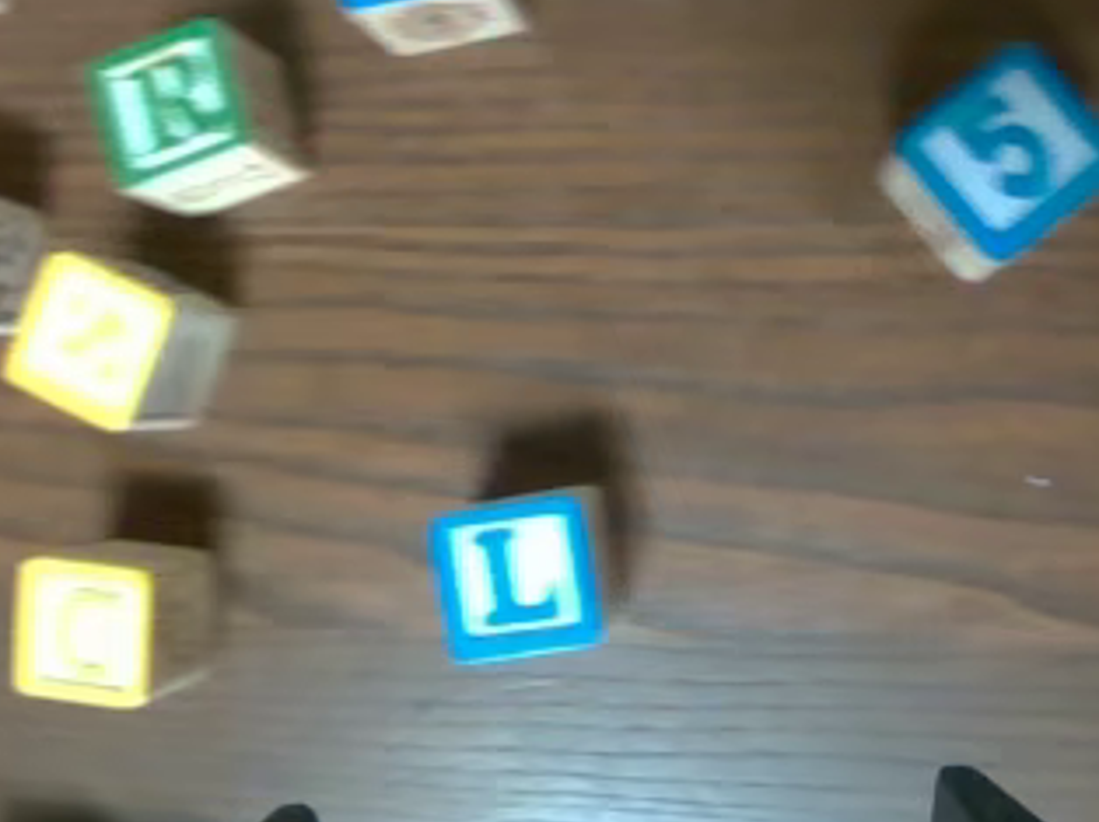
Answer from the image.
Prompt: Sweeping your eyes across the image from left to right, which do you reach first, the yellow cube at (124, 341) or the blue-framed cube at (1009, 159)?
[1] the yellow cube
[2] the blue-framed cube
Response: 1

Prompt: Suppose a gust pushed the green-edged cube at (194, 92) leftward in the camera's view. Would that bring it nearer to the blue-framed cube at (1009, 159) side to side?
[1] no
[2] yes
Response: 1

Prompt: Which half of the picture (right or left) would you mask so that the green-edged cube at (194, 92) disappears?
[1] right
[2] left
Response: 2

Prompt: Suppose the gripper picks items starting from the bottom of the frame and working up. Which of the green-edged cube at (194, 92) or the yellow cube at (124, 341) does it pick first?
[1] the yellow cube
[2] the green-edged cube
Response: 1

